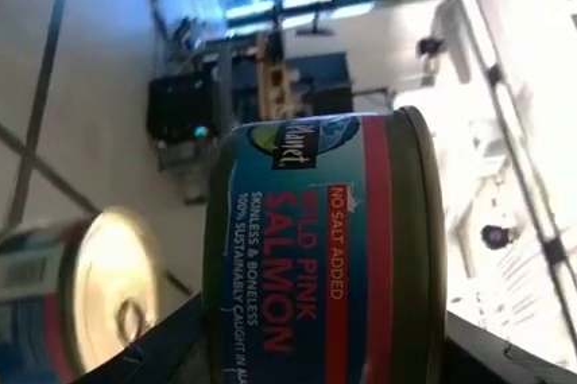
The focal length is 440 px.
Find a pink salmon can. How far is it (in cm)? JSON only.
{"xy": [324, 272], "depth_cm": 8.0}
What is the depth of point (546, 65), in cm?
268.0
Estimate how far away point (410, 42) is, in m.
4.418
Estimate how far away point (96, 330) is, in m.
0.170
